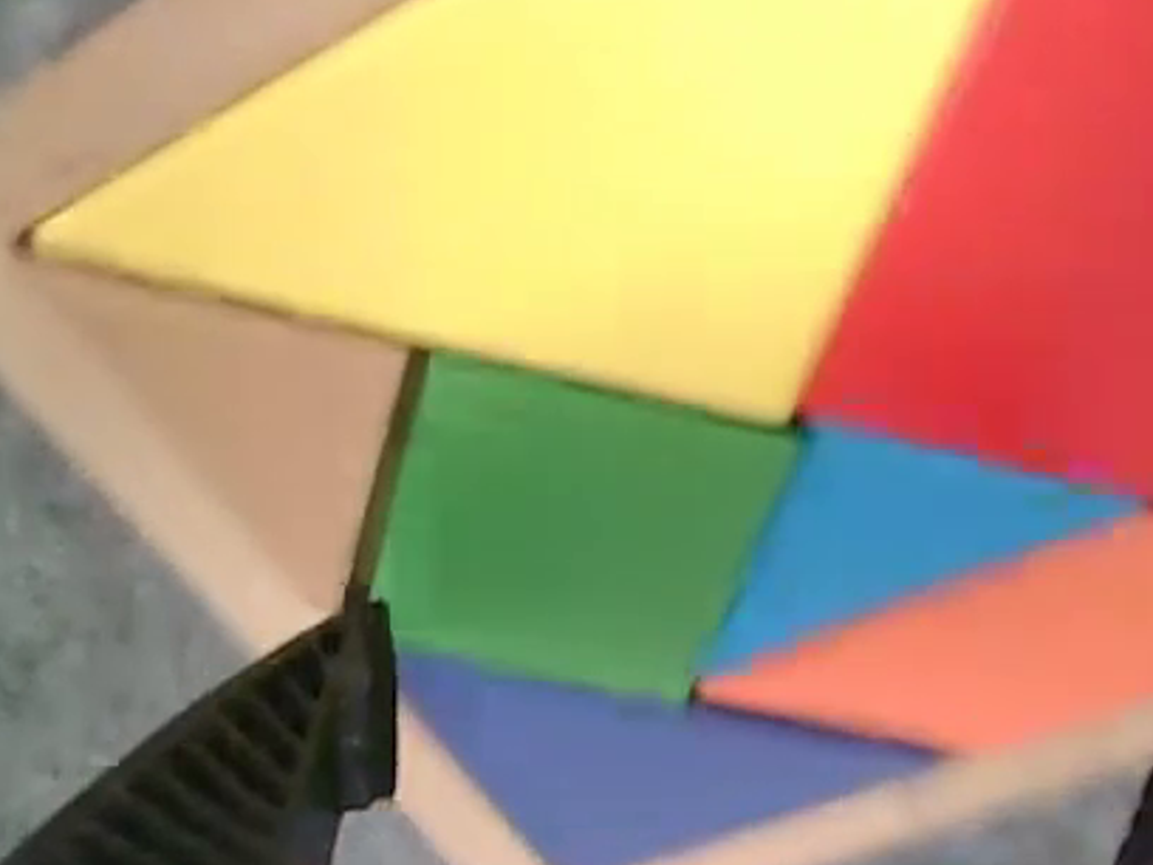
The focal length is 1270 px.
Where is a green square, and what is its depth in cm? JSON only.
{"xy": [572, 527], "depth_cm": 12.6}
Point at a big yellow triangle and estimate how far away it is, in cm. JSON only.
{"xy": [608, 159], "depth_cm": 10.6}
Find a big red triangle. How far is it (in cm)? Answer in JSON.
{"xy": [1123, 281], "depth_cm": 11.1}
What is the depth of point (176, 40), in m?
0.102
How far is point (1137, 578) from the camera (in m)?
0.131
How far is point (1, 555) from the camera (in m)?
0.142
